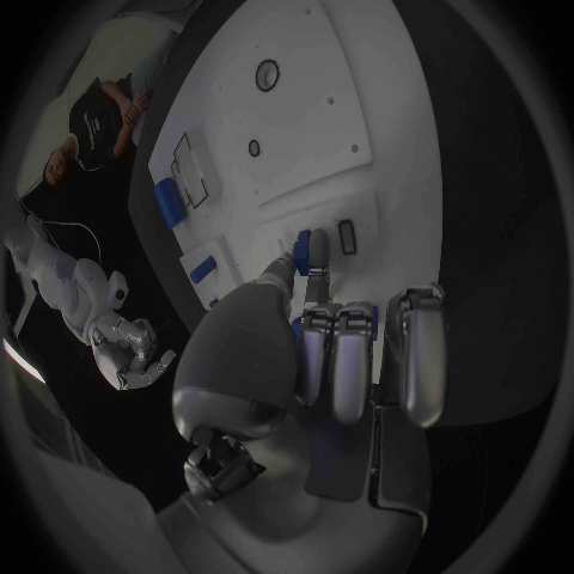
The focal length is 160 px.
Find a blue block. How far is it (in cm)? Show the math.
Location: (208, 266)
Endpoints: (191, 280), (215, 259)
Size in the image = sqrt((215 - 191)^2 + (280 - 259)^2) = 32 px
Real size: about 3.7 cm
Distance = focal length * real size / size in the image = 160 * 3.7 / 32 = 18.5 cm
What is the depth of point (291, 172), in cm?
11.0
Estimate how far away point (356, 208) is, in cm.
10.1
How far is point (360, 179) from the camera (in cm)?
9.7
